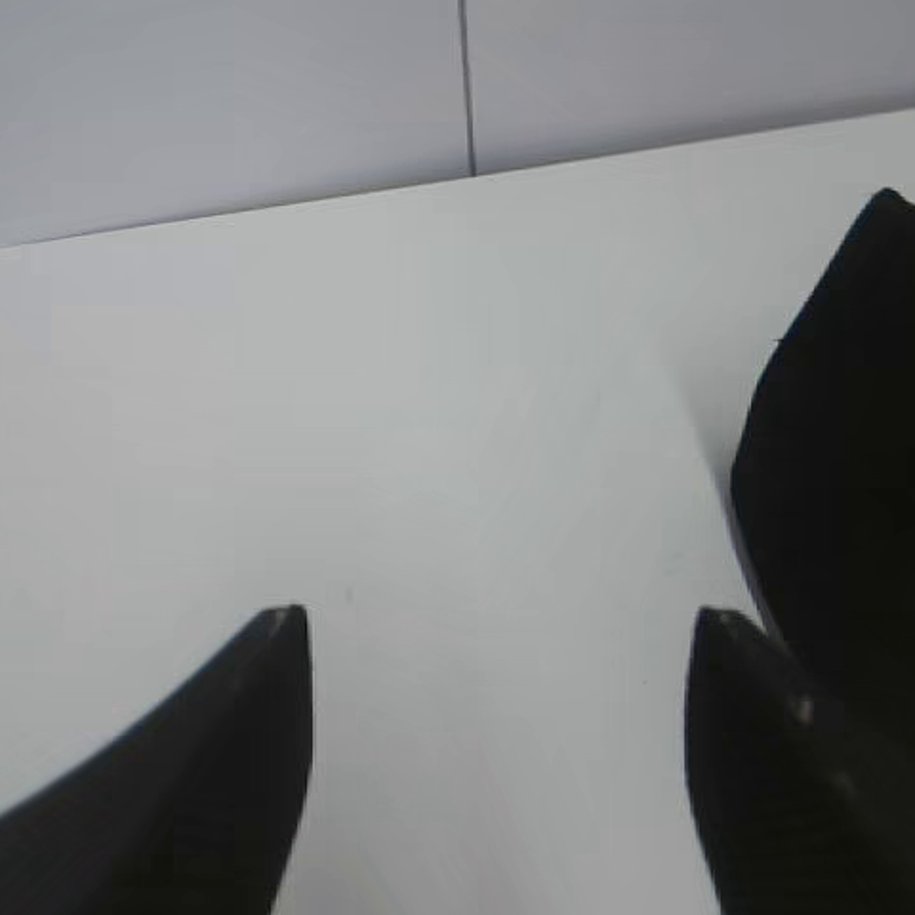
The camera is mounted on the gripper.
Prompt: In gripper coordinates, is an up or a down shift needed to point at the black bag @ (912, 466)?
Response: down

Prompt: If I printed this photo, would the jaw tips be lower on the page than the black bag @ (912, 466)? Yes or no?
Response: yes

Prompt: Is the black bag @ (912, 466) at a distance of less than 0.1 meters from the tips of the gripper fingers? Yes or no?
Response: no

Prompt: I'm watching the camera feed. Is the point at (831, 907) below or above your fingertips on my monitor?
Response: below

